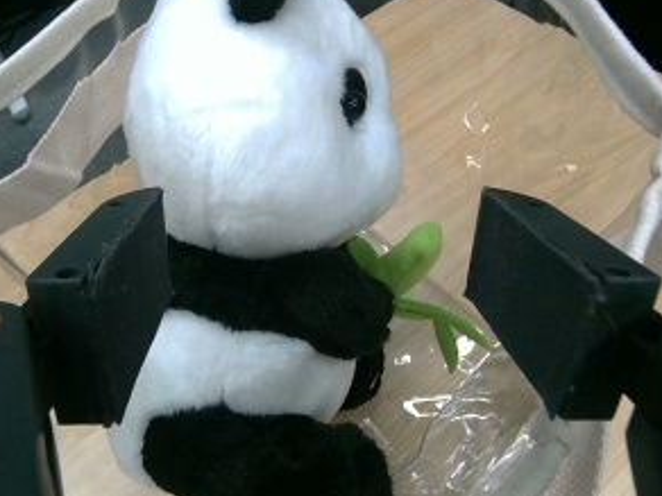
Prompt: Report the point-to-point distance between the spot at pixel (352, 225) and the spot at pixel (105, 334). Measure in centimeters. Return JSON.
Response: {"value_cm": 11}

Prompt: Ranking the spot at pixel (357, 44) and the spot at pixel (153, 281) by distance from the camera, which comes out farther? Return JSON.
Response: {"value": "spot at pixel (357, 44)"}

Prompt: Which one is farther, camera-wise: the spot at pixel (352, 225) or the spot at pixel (105, 334)? Return JSON.
Response: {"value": "spot at pixel (352, 225)"}

Prompt: For this image, is the spot at pixel (316, 30) less than 30 cm away from the camera? Return JSON.
Response: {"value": true}

Prompt: Who is nearer to the camera, the spot at pixel (386, 116) or the spot at pixel (264, 14)? Return JSON.
Response: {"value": "spot at pixel (264, 14)"}

